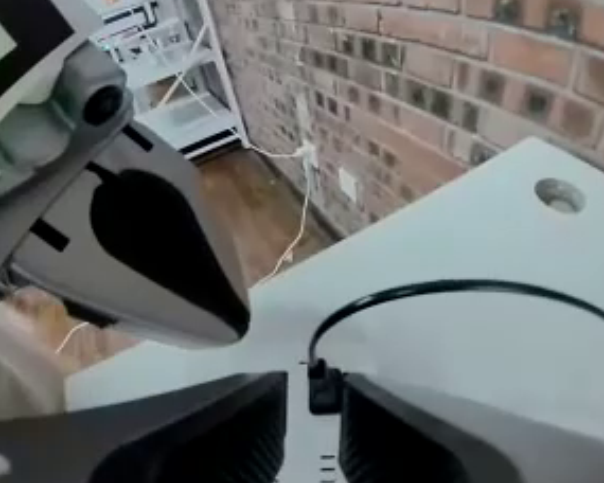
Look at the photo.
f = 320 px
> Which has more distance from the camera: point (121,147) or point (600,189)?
Point (600,189)
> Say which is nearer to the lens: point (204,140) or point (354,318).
Point (354,318)
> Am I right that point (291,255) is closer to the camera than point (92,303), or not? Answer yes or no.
No
